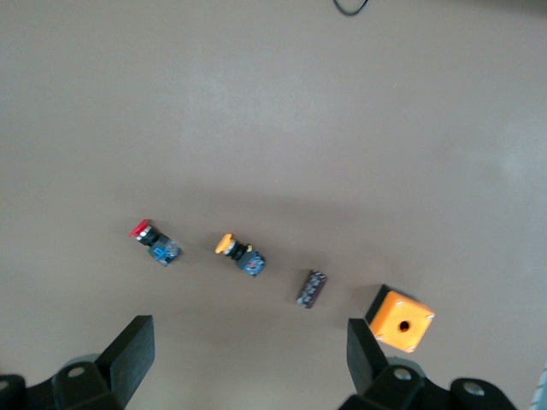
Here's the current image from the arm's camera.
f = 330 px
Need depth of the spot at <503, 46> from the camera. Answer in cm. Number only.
53.2

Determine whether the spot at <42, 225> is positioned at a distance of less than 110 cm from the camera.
yes

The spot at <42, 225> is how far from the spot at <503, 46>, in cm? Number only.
81.3

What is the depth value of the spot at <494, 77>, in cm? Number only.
54.0

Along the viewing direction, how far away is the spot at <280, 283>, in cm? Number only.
58.4

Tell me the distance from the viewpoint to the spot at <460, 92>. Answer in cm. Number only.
54.1

